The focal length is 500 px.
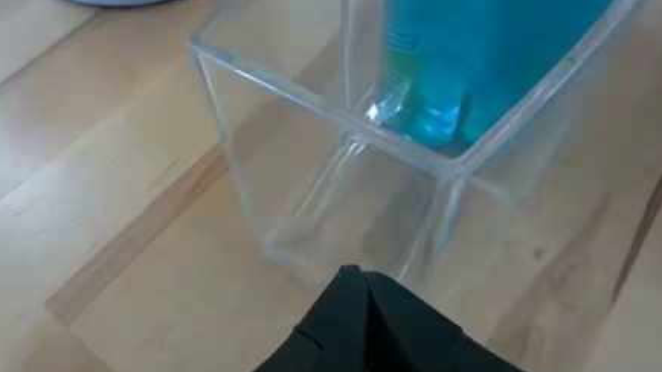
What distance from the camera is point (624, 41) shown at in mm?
253

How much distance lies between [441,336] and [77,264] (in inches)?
6.80

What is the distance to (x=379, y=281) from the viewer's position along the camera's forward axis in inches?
3.89

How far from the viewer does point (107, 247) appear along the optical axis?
7.94 inches

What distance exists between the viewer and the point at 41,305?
186 mm

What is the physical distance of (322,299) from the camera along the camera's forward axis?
87 mm

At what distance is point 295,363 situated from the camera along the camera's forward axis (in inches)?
2.51

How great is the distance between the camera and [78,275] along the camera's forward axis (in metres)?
0.194

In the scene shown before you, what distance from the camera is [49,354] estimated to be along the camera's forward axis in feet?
0.569

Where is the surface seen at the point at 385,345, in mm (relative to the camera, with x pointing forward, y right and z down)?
(81, 9, 27)

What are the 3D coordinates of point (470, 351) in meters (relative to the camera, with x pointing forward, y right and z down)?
(0.068, 0.019, 0.023)

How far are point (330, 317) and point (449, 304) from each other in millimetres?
106

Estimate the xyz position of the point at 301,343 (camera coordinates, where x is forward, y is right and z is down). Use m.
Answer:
(0.069, -0.004, 0.023)

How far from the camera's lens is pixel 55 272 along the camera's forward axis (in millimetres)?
195
